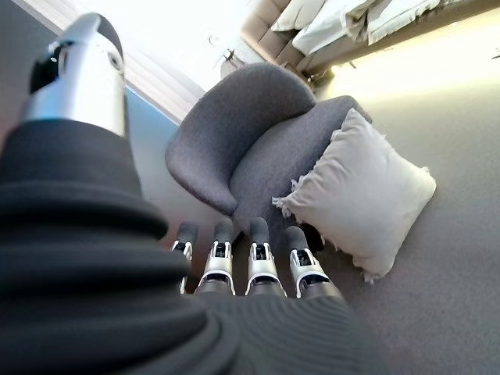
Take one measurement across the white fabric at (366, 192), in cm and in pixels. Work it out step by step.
Actual span ~ 35.4 cm
Edge pixels: (327, 239), (398, 154)
Span in pixels = sqrt((398 - 327)**2 + (239 - 154)**2) = 111 px
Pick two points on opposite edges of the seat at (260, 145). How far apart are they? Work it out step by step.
Actual span ~ 65.2 cm
Edge pixels: (217, 209), (302, 83)
Span in pixels = sqrt((302 - 217)**2 + (209 - 83)**2) = 152 px
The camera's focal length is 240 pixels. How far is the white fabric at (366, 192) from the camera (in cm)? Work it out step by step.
Depth = focal length * actual span / span in pixels = 240 * 35.4 / 111 = 76.5 cm
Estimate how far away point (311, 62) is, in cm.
215.0
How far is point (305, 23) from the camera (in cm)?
221.8
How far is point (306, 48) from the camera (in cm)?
228.4
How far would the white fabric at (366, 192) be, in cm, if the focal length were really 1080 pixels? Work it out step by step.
Depth = focal length * actual span / span in pixels = 1080 * 35.4 / 111 = 344.4 cm
